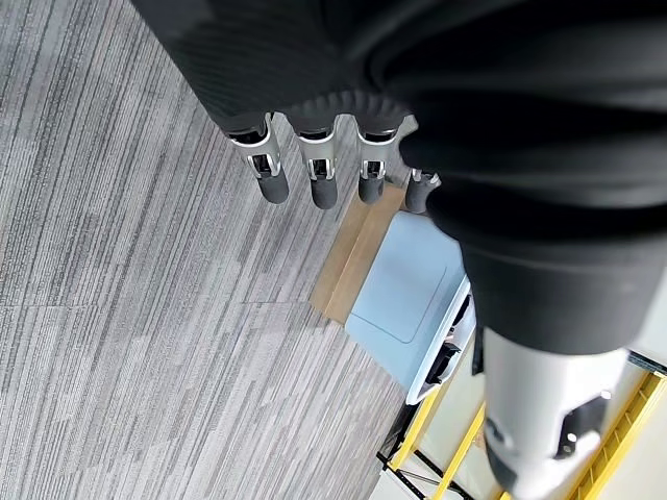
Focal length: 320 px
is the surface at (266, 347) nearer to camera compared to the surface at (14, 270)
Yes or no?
No.

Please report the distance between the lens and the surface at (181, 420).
0.794 m.

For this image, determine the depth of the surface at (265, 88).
0.079 m.

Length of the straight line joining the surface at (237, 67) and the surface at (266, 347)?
0.889 m.

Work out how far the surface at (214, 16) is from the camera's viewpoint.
0.061 m.

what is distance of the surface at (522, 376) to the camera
0.067 m.

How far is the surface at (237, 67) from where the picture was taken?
0.073 m.

